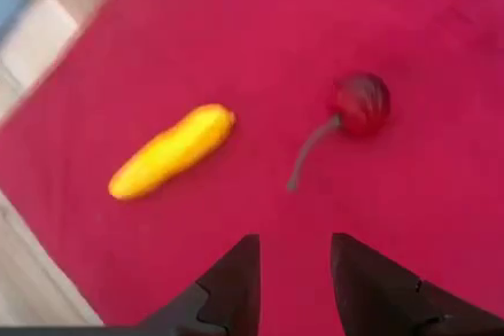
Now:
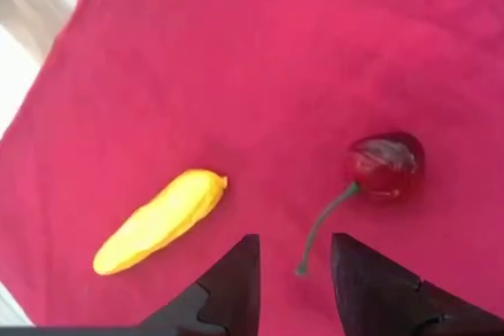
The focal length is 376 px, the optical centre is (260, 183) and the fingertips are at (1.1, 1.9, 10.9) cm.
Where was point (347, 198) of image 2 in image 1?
[331, 128]
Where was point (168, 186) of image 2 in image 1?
[183, 118]
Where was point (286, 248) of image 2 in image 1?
[280, 170]
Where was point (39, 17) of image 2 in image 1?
out of view
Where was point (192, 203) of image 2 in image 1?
[203, 134]
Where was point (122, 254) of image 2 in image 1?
[138, 180]
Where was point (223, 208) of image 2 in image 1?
[228, 140]
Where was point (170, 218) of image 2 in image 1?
[184, 147]
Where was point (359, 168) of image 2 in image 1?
[341, 101]
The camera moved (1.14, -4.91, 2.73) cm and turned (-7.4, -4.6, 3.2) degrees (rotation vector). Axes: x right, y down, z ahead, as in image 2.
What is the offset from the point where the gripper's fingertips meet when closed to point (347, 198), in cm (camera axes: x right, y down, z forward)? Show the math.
Match in image 1: (331, 128)
Lens distortion: small
Corrected for the turn = (331, 128) rotated by (7.4, 4.6, -3.2) degrees = (361, 71)
Disparity in y = 71 - 198 = -127 px
Pixels from centre = 71 - 183 = -112 px
Depth = (focal length * move down - pixels from centre * move ahead) / disparity = (376 * (-4.91) - (-112) * 2.73) / (-127) = (-1846.16 - (-305.76)) / (-127) = -1540.4 / (-127) = 12.1 cm
Right of the camera = (x - centre x) * depth / focal length = (347 - 260) * 12.1 / 376 = 2.8 cm
Down from the camera = (y - centre y) * depth / focal length = (198 - 183) * 12.1 / 376 = 0.5 cm
Offset = (right, down, depth) - fingertips = (2.8, 0.5, 12.1) - (1.1, 1.9, 10.9) = (1.7, -1.4, 1.2) cm
If I closed now, would that point be between the fingertips? no
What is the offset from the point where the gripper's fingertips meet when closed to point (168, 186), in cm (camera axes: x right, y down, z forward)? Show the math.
Match in image 1: (183, 118)
Lens distortion: small
Corrected for the turn = (183, 118) rotated by (7.4, 4.6, -3.2) degrees = (207, 72)
Disparity in y = 72 - 186 = -114 px
Pixels from centre = 72 - 183 = -111 px
Depth = (focal length * move down - pixels from centre * move ahead) / disparity = (376 * (-4.91) - (-111) * 2.73) / (-114) = (-1846.16 - (-303.03)) / (-114) = -1543.13 / (-114) = 13.5 cm
Right of the camera = (x - centre x) * depth / focal length = (168 - 260) * 13.5 / 376 = -3.3 cm
Down from the camera = (y - centre y) * depth / focal length = (186 - 183) * 13.5 / 376 = 0.1 cm
Offset = (right, down, depth) - fingertips = (-3.3, 0.1, 13.5) - (1.1, 1.9, 10.9) = (-4.4, -1.8, 2.6) cm
If I closed now, would that point be between the fingertips? no
